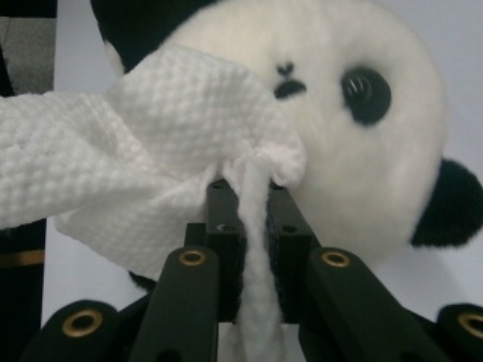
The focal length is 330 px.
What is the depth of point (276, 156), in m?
0.100
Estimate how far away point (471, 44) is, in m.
0.281
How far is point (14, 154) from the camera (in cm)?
7.9
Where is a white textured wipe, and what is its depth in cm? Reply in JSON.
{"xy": [107, 160], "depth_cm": 8.9}
